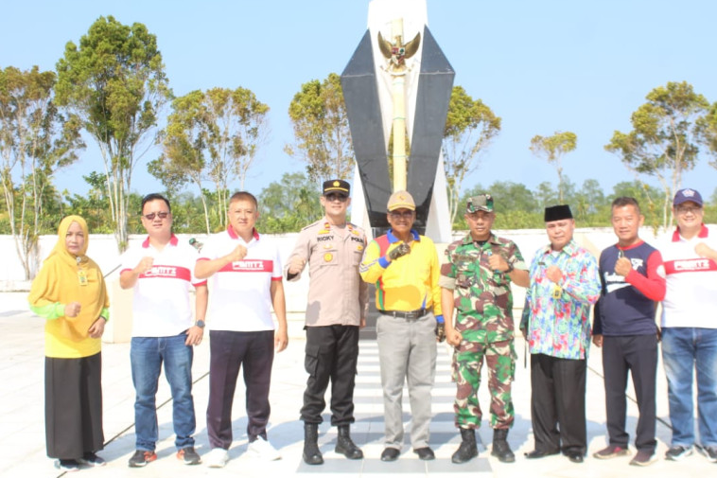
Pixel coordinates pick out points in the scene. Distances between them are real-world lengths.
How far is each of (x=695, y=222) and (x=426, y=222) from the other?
30.1 feet

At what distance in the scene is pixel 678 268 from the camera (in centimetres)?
360

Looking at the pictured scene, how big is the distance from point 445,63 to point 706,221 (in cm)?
2275

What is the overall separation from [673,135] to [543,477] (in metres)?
21.8

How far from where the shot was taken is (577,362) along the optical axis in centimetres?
356

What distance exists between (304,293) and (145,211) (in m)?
5.62

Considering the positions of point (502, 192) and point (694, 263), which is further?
point (502, 192)

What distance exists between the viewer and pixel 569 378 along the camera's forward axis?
11.7 feet

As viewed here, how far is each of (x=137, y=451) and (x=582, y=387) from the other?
2.40 metres

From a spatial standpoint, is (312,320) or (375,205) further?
(375,205)

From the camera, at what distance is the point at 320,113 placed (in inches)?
894

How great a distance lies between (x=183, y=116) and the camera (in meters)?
20.8

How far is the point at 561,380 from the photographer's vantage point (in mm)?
3582

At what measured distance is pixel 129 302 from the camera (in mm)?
8360

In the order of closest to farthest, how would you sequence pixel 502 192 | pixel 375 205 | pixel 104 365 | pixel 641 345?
pixel 641 345 < pixel 104 365 < pixel 375 205 < pixel 502 192

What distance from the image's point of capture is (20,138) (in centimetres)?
1923

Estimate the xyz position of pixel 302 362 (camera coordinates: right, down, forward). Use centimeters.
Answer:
(-57, 126, 688)

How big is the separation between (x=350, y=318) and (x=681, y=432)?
1883 millimetres

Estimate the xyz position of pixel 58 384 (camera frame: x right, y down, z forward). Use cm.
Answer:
(-156, 76, 351)

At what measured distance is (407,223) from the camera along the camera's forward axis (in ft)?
11.7

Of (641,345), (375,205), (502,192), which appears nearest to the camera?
(641,345)

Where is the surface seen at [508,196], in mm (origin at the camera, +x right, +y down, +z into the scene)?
(9954, -2823, 44777)
